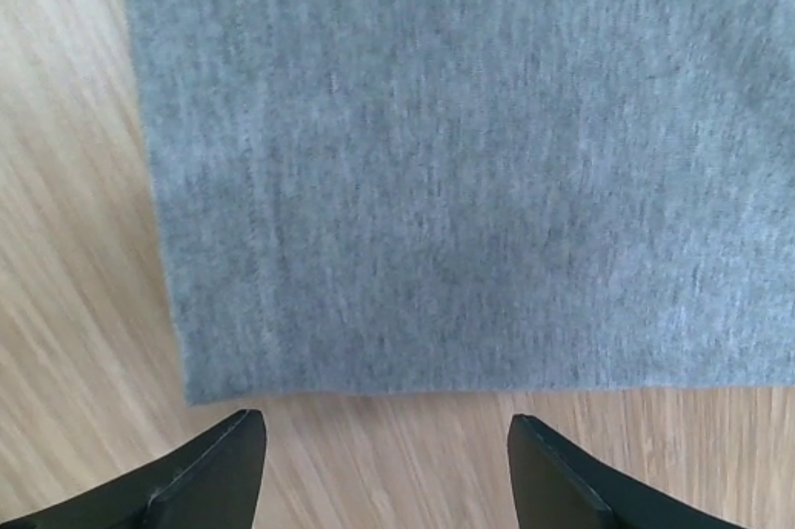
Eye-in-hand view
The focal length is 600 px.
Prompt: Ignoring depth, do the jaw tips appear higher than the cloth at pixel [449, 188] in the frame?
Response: No.

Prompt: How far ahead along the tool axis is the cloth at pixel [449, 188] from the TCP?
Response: 4.3 cm.

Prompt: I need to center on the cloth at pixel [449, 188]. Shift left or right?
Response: Right.

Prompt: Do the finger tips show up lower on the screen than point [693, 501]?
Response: No.

